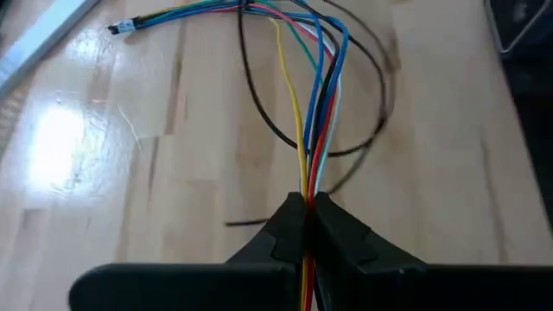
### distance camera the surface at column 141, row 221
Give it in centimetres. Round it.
22 centimetres

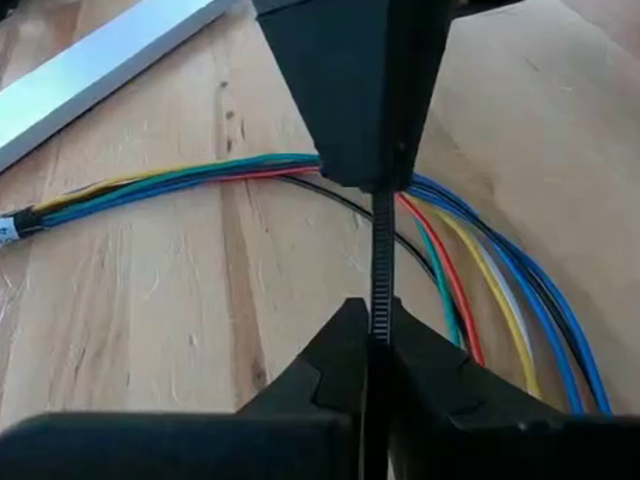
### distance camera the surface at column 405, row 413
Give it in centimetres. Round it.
7 centimetres

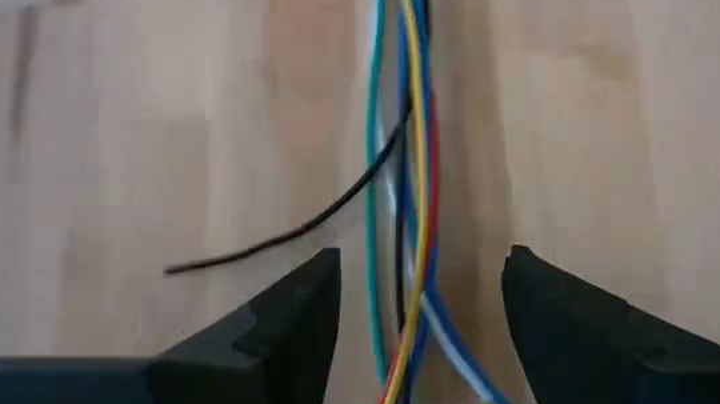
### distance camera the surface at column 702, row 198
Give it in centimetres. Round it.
12 centimetres

